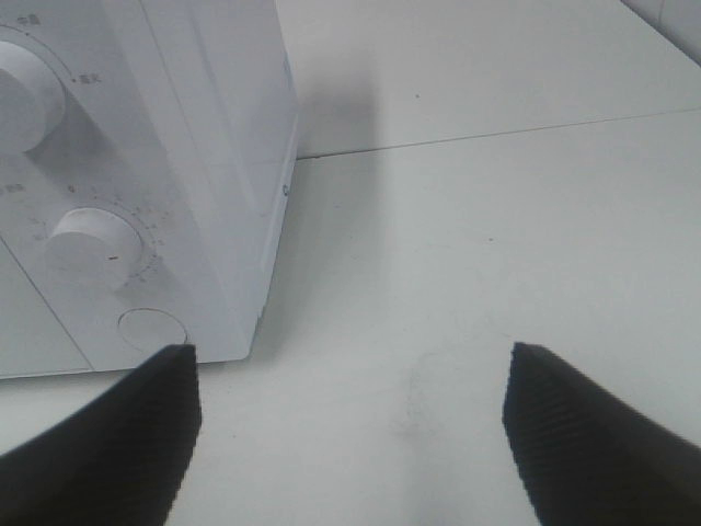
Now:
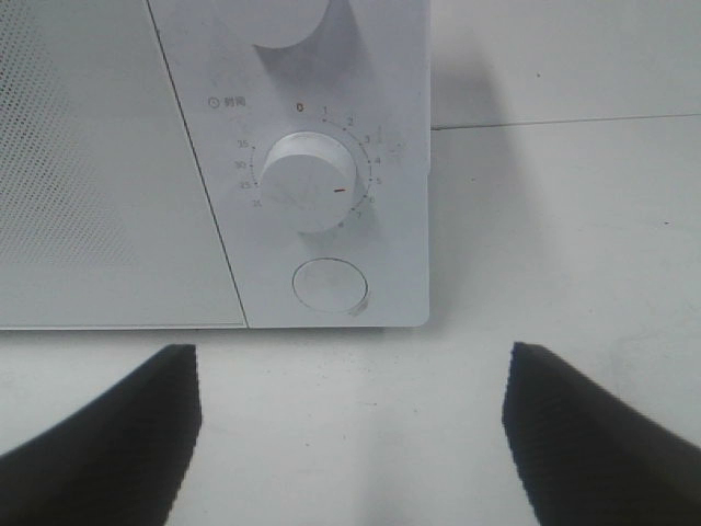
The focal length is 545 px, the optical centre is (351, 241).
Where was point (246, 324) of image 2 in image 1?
[92, 369]
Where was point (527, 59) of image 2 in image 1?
[414, 80]
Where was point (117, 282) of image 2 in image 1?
out of view
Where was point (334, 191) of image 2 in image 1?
[109, 258]
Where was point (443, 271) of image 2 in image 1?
[290, 300]
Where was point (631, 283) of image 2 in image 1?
[450, 299]
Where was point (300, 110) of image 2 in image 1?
[72, 191]
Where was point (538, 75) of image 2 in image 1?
[420, 96]
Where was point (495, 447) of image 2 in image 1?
[292, 463]
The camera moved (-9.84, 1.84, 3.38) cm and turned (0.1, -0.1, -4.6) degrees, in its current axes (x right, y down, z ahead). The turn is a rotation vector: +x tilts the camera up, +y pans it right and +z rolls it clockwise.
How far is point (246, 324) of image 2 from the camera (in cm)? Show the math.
Match in image 1: (92, 369)
Lens distortion: small
Corrected for the turn = (92, 369) rotated by (-0.1, 0.1, 4.6) degrees = (84, 349)
Parallax in x = 84 - 246 = -162 px
Pixels from centre = 84 - 351 = -267 px
Depth = (focal length * move right - pixels from centre * move ahead) / parallax = (545 * (-9.84) - (-267) * 3.38) / (-162) = (-5362.8 - (-902.46)) / (-162) = -4460.34 / (-162) = 27.5 cm
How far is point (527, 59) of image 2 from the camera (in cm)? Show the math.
Match in image 1: (414, 80)
Lens distortion: small
Corrected for the turn = (414, 80) rotated by (-0.1, 0.1, 4.6) degrees = (428, 87)
Parallax in x = 428 - 527 = -99 px
Pixels from centre = 428 - 351 = 77 px
Depth = (focal length * move right - pixels from centre * move ahead) / parallax = (545 * (-9.84) - 77 * 3.38) / (-99) = (-5362.8 - 260.26) / (-99) = -5623.06 / (-99) = 56.8 cm
